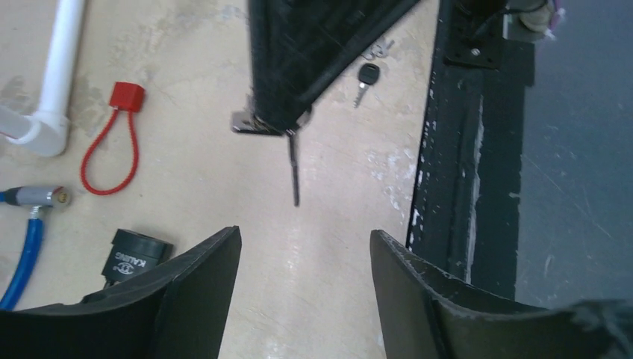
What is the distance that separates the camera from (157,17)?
43.8 centimetres

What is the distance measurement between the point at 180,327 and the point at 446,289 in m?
0.070

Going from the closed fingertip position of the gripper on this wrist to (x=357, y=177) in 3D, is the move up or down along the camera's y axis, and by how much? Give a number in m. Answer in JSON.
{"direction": "up", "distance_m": 0.030}

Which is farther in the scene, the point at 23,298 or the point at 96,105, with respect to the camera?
the point at 96,105

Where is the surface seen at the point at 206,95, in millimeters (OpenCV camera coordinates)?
(-144, -108, 399)

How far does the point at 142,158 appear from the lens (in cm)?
37.4

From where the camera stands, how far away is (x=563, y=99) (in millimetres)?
384

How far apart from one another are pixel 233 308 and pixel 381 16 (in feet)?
1.030

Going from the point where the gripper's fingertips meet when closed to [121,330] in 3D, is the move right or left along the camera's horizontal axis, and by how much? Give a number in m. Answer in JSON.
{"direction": "left", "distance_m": 0.029}

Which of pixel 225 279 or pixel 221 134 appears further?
pixel 221 134

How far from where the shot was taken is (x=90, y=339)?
51 millimetres

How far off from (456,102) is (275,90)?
13.89 inches

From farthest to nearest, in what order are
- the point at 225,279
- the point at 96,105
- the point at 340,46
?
the point at 96,105 > the point at 225,279 > the point at 340,46

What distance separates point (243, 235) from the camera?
347 millimetres

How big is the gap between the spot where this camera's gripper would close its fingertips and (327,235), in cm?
20.1

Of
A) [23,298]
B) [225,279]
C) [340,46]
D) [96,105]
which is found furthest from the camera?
[96,105]

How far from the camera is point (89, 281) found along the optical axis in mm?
333

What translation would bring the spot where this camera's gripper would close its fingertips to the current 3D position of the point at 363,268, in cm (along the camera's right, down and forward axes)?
(5.2, 6.6, 18.7)

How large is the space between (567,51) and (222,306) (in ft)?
1.639

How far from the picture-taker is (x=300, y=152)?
375 millimetres

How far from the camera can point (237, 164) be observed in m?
0.371

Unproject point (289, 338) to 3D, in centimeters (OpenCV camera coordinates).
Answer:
(-3.2, 15.4, 31.6)

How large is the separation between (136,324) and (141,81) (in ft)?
1.391

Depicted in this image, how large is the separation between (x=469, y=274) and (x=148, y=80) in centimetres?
44.3

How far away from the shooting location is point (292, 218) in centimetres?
35.2

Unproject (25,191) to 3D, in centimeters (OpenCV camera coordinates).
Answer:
(-31.6, 1.0, 33.9)

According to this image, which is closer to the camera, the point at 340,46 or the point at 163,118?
the point at 340,46
